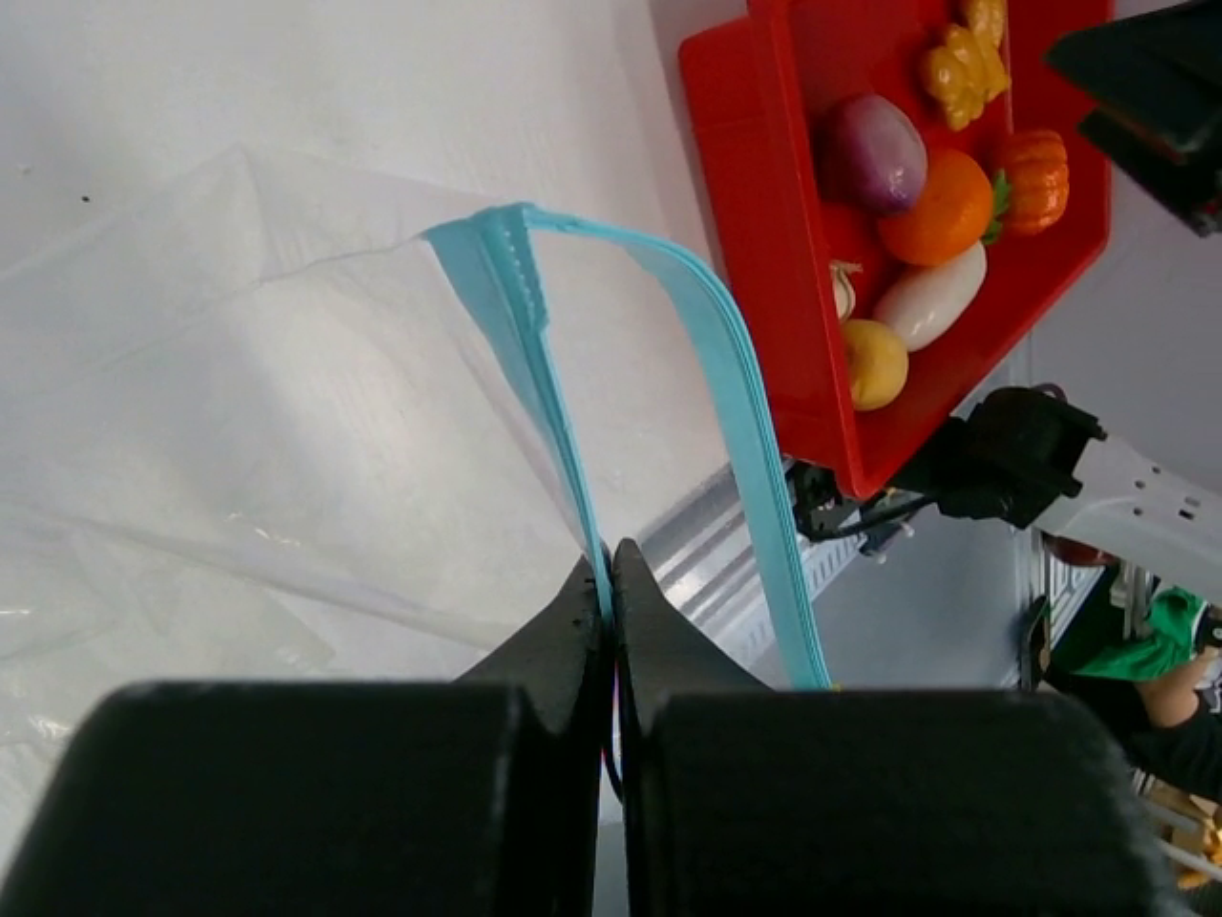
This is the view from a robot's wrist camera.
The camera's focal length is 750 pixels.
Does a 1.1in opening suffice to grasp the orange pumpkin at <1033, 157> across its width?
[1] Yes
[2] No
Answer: 2
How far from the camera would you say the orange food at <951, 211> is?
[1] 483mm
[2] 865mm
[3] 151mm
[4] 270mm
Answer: 1
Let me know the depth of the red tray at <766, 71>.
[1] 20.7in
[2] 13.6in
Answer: 2
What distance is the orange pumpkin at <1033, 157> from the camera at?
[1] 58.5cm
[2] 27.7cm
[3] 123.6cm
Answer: 1
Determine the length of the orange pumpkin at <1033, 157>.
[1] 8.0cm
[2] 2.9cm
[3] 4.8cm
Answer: 1
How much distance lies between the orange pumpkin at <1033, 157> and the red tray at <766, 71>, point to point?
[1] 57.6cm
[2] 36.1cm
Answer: 2
